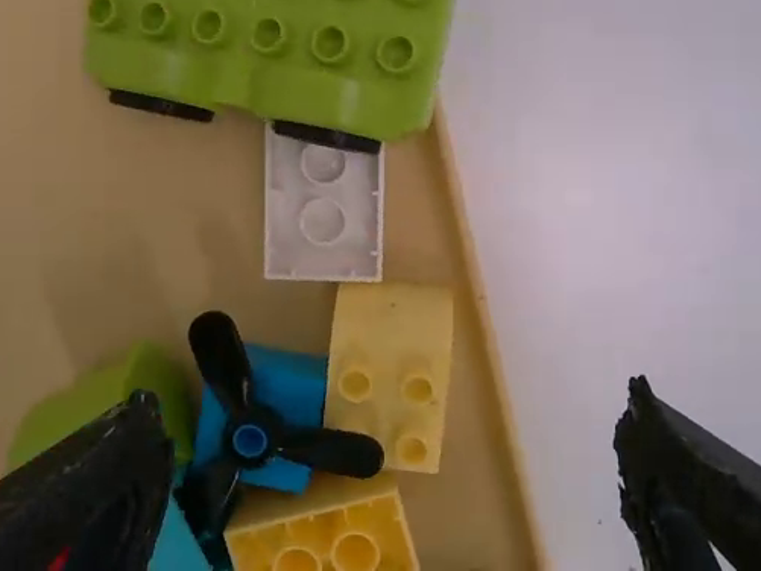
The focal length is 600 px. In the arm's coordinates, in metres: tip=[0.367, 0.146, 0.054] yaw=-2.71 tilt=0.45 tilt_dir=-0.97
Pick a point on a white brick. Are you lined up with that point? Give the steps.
White brick: pixel (322, 214)
Where the gripper would land: (406, 338)
Gap right in the picture: about -0.023 m
Gap up in the picture: about 0.033 m
Picture right, in the arm's axes = (cos(yaw), sin(yaw)) = (cos(-2.71), sin(-2.71)) = (-0.908, -0.418)
Picture up, in the arm's axes = (-sin(yaw), cos(yaw)) = (0.418, -0.908)
Move = gap right * picture right + gap up * picture up = -0.023 * (-0.908, -0.418) + 0.033 * (0.418, -0.908) = (0.035, -0.020) m
Target = tip + move = (0.367, 0.146) + (0.035, -0.020) = (0.402, 0.126) m
Length of the move = sqrt(0.035^2 + (-0.020)^2) = 0.040 m
Lined up (within 0.02 m)? 0.040 >= 0.02, so no
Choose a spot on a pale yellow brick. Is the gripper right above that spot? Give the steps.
Pale yellow brick: pixel (397, 365)
Where the gripper would land: (406, 338)
Gap right in the picture: about -0.003 m
Gap up in the picture: about -0.007 m
Picture right, in the arm's axes = (cos(yaw), sin(yaw)) = (cos(-2.71), sin(-2.71)) = (-0.908, -0.418)
Picture up, in the arm's axes = (-sin(yaw), cos(yaw)) = (0.418, -0.908)
Move = gap right * picture right + gap up * picture up = -0.003 * (-0.908, -0.418) + (-0.007) * (0.418, -0.908) = (0.000, 0.008) m
Target = tip + move = (0.367, 0.146) + (0.000, 0.008) = (0.367, 0.154) m
Length of the move = sqrt(0.000^2 + 0.008^2) = 0.008 m
Lined up (within 0.02 m)? 0.008 < 0.02, so yes
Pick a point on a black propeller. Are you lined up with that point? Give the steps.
Black propeller: pixel (251, 439)
Where the gripper would land: (406, 338)
Gap right in the picture: about -0.040 m
Gap up in the picture: about -0.025 m
Picture right, in the arm's axes = (cos(yaw), sin(yaw)) = (cos(-2.71), sin(-2.71)) = (-0.908, -0.418)
Picture up, in the arm's axes = (-sin(yaw), cos(yaw)) = (0.418, -0.908)
Move = gap right * picture right + gap up * picture up = -0.040 * (-0.908, -0.418) + (-0.025) * (0.418, -0.908) = (0.026, 0.039) m
Target = tip + move = (0.367, 0.146) + (0.026, 0.039) = (0.393, 0.185) m
Length of the move = sqrt(0.026^2 + 0.039^2) = 0.047 m
Lined up (within 0.02 m)? 0.047 >= 0.02, so no
